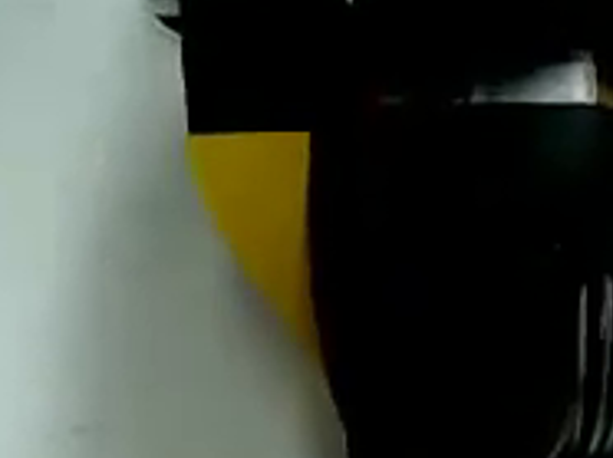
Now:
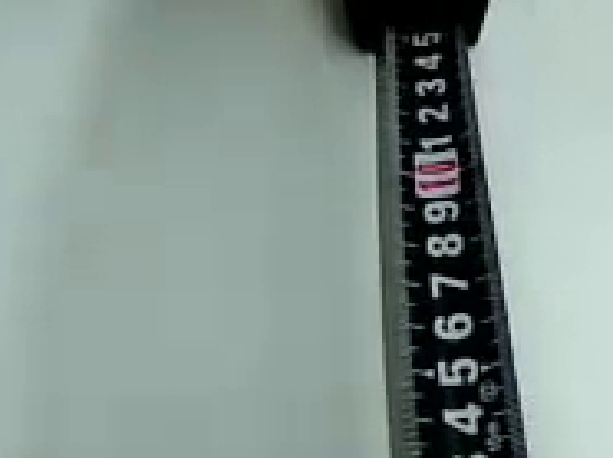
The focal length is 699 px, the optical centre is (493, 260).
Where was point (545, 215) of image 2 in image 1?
out of view
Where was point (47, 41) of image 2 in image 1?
out of view
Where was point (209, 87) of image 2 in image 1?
out of view
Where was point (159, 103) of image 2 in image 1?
out of view
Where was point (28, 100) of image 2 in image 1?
out of view
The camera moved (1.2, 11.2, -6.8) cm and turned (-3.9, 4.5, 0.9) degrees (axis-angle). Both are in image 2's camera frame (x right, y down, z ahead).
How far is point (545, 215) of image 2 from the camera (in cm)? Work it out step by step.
In image 1: out of view, so can't triangulate
Estimated depth ≈ 17.5 cm
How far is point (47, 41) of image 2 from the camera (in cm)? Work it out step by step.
In image 1: out of view, so can't triangulate
Estimated depth ≈ 20.7 cm
